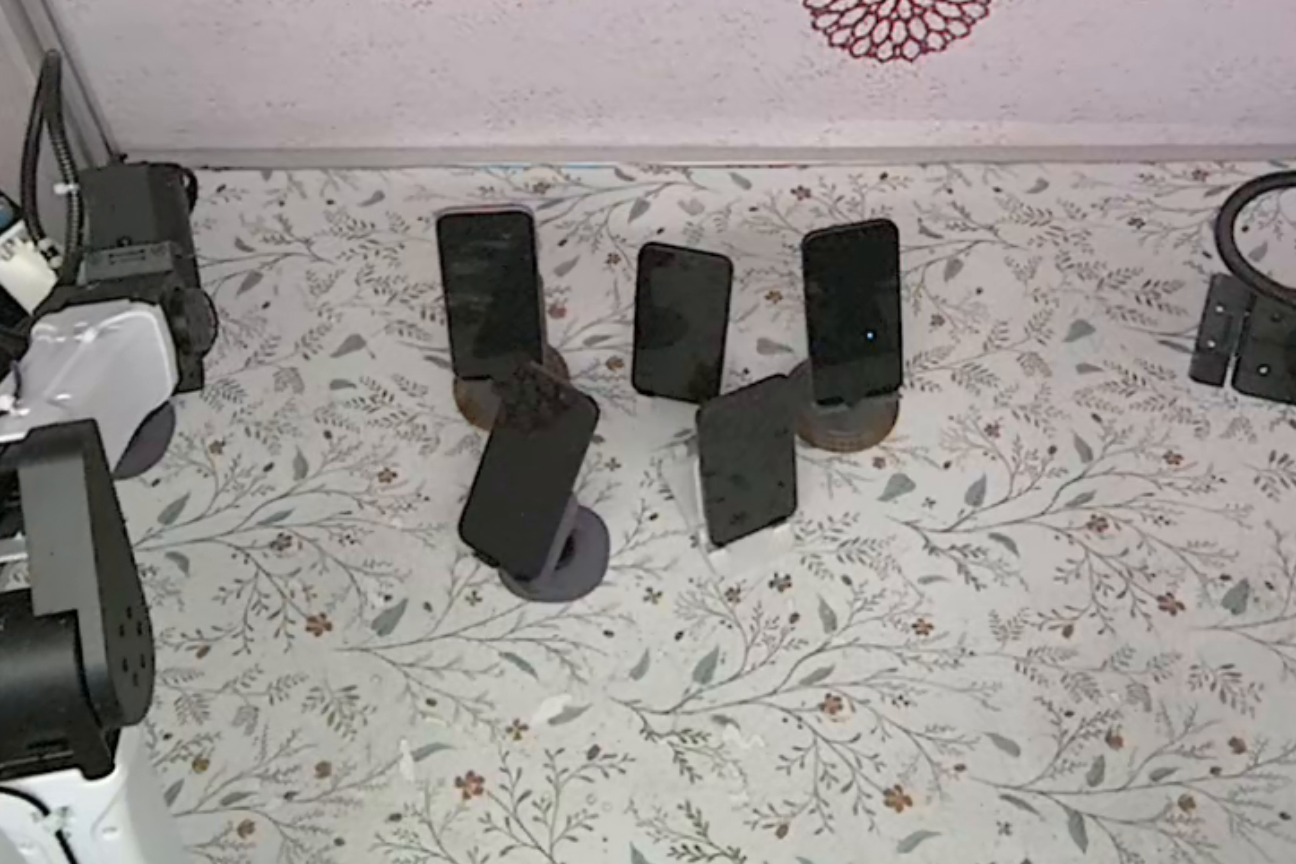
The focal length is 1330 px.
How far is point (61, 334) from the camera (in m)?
0.66
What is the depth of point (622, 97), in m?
1.24
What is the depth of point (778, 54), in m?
1.21
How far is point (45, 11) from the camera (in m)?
1.13
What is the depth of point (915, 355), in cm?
109.9
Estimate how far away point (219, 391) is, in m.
1.07
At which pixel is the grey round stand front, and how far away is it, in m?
(579, 552), 0.984 m
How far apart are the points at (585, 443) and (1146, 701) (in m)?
0.42
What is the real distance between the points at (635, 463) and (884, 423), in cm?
20.0
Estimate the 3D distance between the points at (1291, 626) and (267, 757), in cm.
71.3
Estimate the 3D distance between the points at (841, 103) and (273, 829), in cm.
77.3
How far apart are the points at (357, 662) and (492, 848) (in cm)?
16.3
